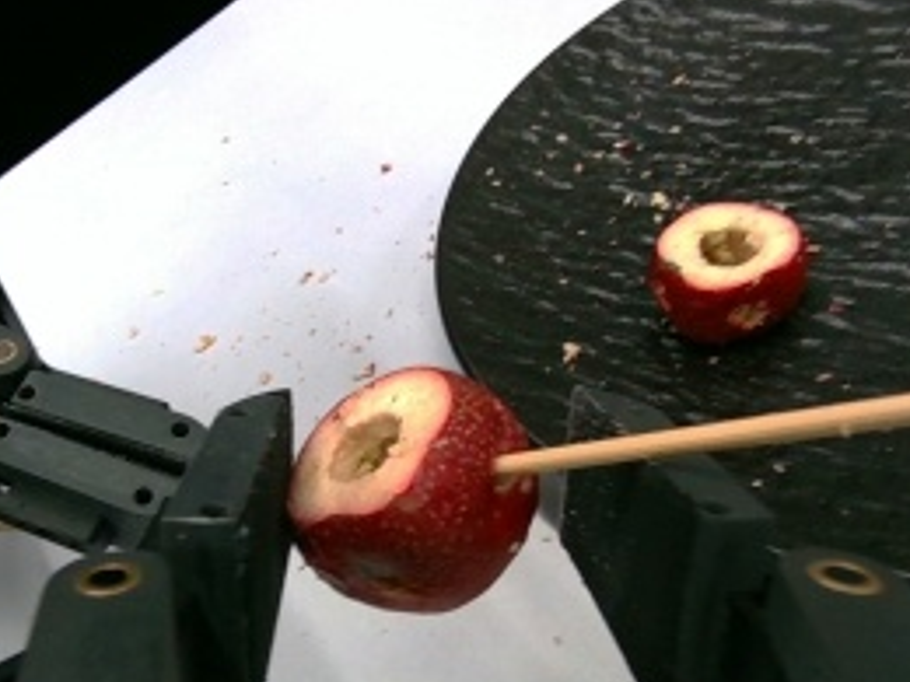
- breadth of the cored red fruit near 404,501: 1.1 inches
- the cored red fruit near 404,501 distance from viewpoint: 3.2 inches
